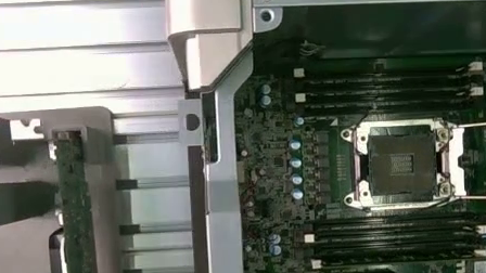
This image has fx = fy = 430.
Input: the CPU socket, width
Output: Just about 8.2 cm.
Input: i need the depth for the motherboard at pixel (399, 195)
Output: It's about 36.2 cm away.
Input: Please tell me the depth of the CPU socket as seen from the camera.
Output: It's about 36.1 cm away.
Input: Find the distance between the motherboard at pixel (399, 195) and the CPU socket at pixel (399, 156).
Output: Best guess: 3.3 cm.
